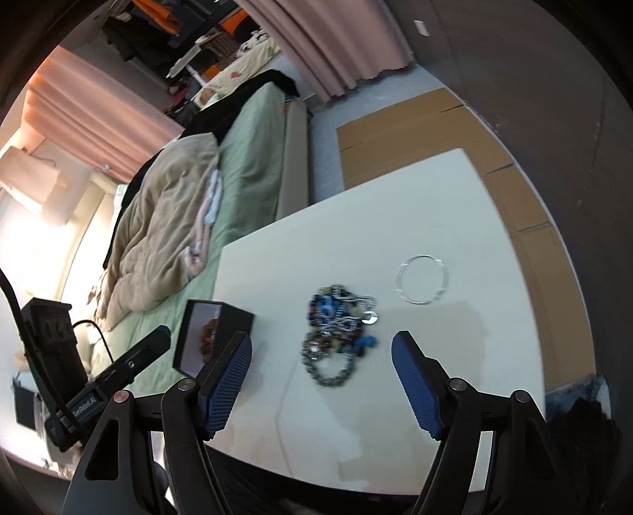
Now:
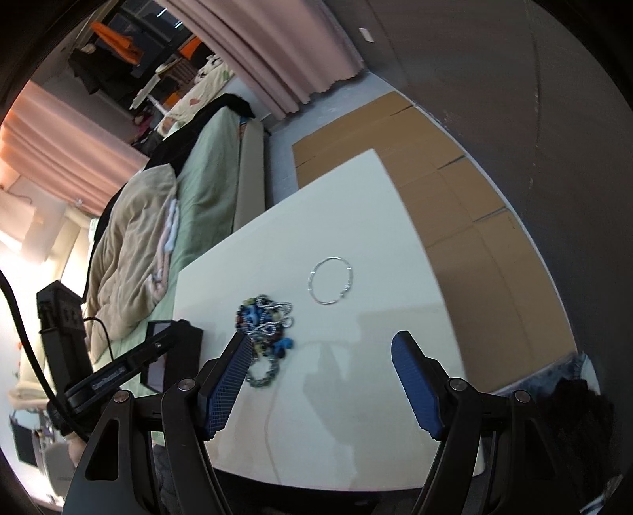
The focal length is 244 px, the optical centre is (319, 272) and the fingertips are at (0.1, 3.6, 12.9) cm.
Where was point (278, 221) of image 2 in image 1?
[350, 208]
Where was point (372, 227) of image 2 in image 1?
[466, 229]
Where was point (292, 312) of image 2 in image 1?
[375, 308]
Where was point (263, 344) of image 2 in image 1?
[342, 340]
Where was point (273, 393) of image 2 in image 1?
[347, 394]
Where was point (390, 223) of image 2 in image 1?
[484, 228]
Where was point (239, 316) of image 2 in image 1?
[312, 306]
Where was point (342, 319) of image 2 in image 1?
[435, 321]
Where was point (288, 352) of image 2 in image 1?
[368, 351]
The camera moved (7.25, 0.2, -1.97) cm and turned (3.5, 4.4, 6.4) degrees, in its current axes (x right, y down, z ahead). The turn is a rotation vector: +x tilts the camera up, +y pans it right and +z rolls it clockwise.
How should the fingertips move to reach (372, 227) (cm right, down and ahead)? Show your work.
In image 1: (466, 229)
Lens distortion: too large to triangulate
Depth ≈ 24.2 cm
Right of the camera = (x - centre x) · depth / focal length = (372 - 319) · 24.2 / 244 = 5.3 cm
Down from the camera = (y - centre y) · depth / focal length = (227 - 272) · 24.2 / 244 = -4.5 cm
From the fingertips = (right, down, depth) - fingertips = (5.3, -4.5, 24.2) - (0.1, 3.6, 12.9) = (5.2, -8.1, 11.3) cm
Is that point where the fingertips would close? no
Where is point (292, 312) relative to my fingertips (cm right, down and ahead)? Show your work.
In image 1: (375, 308)
Lens distortion: small
Corrected for the turn = (375, 308) rotated by (-3.5, -4.4, -6.4) degrees = (361, 317)
Disparity in x = 361 - 292 = 69 px
Pixels from centre = 361 - 319 = 42 px
Depth = (focal length · move right - pixels from centre · move ahead) / disparity = (244 · 7.25 - 42 · (-1.97)) / 69 = (1769 - (-82.74)) / 69 = 1851.74 / 69 = 26.8 cm
Right of the camera = (x - centre x) · depth / focal length = (292 - 319) · 26.8 / 244 = -3.0 cm
Down from the camera = (y - centre y) · depth / focal length = (312 - 272) · 26.8 / 244 = 4.4 cm
From the fingertips = (right, down, depth) - fingertips = (-3.0, 4.4, 26.8) - (0.1, 3.6, 12.9) = (-3.1, 0.8, 13.9) cm
Is that point where the fingertips would close? no
